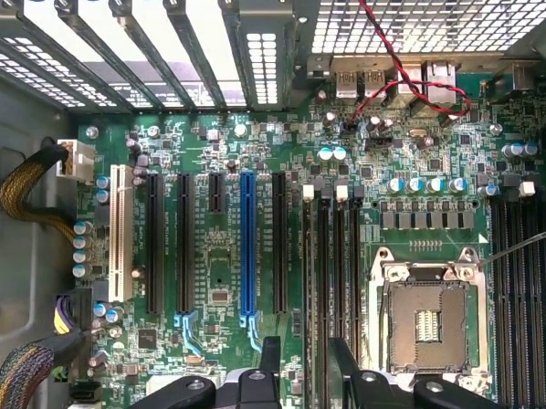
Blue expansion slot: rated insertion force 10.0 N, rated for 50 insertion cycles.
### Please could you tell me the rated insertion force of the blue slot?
10.0 N

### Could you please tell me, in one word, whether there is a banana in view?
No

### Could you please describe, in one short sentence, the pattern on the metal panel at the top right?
It has a grid of small openings that let light through.

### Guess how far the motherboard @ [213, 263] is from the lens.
It's roughly 237 millimeters from the lens.

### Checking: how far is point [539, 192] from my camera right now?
Maybe 222 millimeters.

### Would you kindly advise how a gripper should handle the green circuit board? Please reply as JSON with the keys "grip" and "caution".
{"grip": "hold gently by the edges", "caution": "avoid touching the components and guard against static"}

